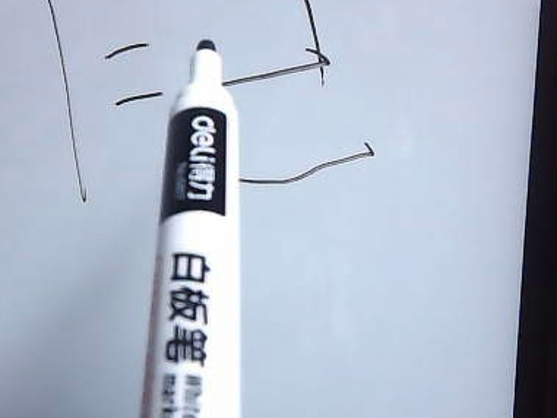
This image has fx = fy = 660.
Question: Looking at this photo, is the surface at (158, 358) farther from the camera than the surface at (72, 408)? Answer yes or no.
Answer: no

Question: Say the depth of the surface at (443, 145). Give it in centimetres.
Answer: 39.3 centimeters

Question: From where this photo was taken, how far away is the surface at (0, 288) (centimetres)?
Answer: 47.4 centimeters

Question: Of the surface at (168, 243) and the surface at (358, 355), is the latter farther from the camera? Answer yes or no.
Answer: yes

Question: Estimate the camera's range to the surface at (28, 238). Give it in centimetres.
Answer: 45.2 centimeters

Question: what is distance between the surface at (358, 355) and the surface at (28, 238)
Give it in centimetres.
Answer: 24.3 centimeters

